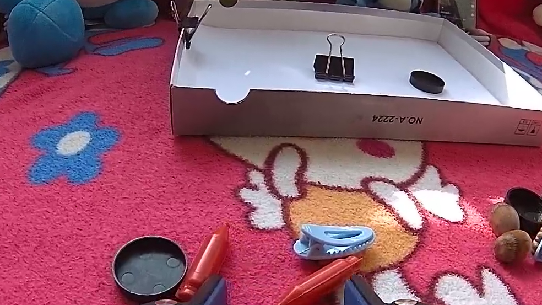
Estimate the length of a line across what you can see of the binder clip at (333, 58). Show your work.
Actual size ~ 3.4 cm
Opposite edges: (314, 58), (353, 58)
Size in pixels = 353 - 314 = 39 px
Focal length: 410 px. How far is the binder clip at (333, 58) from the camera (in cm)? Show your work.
Distance from the camera = focal length * actual size / size in pixels = 410 * 3.4 / 39 = 35.7 cm
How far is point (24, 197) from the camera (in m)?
0.196
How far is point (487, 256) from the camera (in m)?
0.201
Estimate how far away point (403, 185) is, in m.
0.240
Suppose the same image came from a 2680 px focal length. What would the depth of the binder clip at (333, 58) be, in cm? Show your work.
Distance from the camera = focal length * actual size / size in pixels = 2680 * 3.4 / 39 = 233.6 cm
